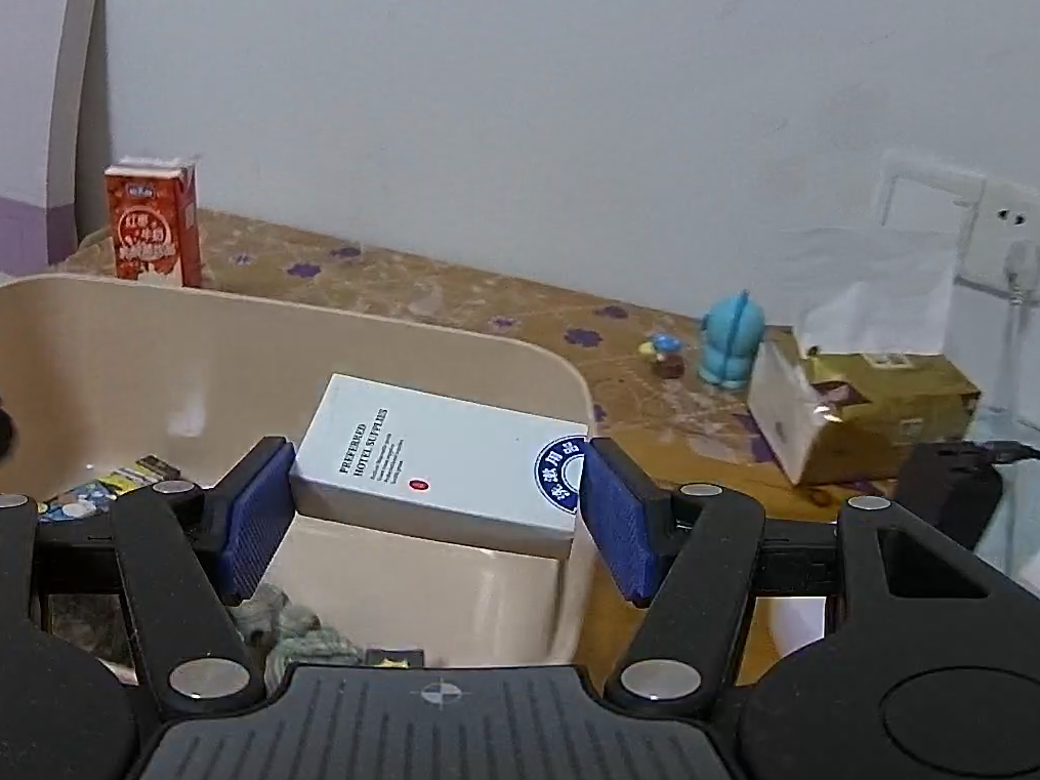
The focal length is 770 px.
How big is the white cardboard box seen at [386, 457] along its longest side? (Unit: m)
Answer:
0.050 meters
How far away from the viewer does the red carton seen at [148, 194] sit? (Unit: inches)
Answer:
19.3 inches
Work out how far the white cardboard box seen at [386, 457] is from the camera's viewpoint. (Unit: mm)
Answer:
134 millimeters
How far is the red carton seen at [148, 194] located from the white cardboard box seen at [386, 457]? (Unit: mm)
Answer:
415 millimeters
